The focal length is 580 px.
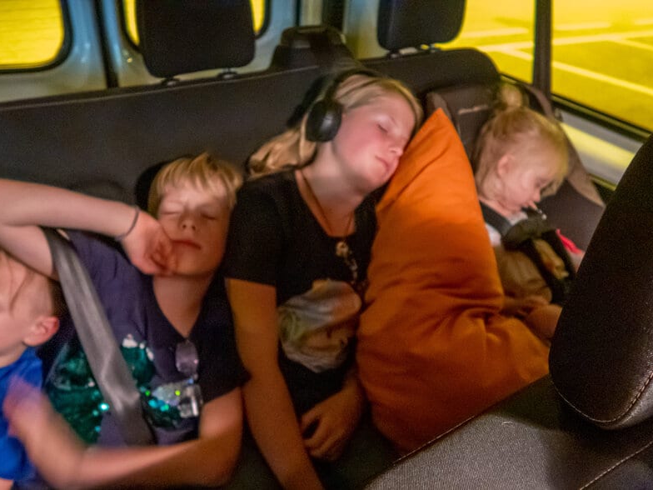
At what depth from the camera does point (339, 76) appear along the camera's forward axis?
5.18ft

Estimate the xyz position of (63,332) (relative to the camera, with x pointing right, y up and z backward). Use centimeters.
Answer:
(-57, -19, -125)

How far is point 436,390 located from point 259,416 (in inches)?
14.5

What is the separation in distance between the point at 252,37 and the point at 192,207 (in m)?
0.56

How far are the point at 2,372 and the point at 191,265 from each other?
43 centimetres

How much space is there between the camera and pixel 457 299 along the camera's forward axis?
4.22 ft

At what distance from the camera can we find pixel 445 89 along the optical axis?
184cm

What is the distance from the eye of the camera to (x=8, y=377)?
46.0 inches

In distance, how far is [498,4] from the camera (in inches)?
394

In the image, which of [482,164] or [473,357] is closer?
[473,357]

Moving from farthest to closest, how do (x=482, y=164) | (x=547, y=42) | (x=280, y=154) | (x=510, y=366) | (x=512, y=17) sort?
(x=512, y=17)
(x=547, y=42)
(x=482, y=164)
(x=280, y=154)
(x=510, y=366)

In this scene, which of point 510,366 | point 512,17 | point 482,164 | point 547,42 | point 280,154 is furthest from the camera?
point 512,17

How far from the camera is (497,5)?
990 centimetres

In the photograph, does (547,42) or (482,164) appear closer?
(482,164)

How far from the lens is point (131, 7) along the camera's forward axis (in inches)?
82.0

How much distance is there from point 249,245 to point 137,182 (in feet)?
1.26

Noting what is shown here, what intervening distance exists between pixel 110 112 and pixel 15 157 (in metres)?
0.23

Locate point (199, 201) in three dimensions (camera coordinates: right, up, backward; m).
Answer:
(-0.29, 0.10, -1.32)

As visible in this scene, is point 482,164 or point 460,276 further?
point 482,164

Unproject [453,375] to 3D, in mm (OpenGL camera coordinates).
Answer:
(258, -265, -1180)

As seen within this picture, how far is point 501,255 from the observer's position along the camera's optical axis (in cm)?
165

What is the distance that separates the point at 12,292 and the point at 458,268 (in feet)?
3.08

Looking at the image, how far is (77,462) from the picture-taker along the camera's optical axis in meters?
1.13
